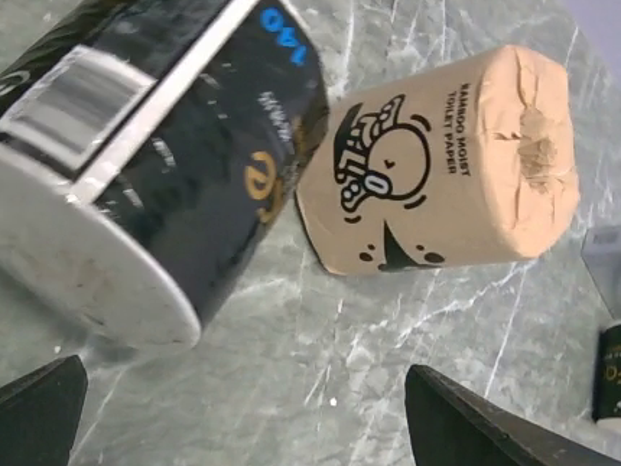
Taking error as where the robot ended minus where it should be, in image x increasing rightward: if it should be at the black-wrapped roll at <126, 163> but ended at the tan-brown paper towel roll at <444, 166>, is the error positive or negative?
Positive.
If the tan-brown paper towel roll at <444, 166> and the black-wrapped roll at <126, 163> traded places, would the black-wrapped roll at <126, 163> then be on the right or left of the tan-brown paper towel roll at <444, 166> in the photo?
Right.
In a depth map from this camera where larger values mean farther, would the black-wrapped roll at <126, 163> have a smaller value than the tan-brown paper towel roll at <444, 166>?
Yes.
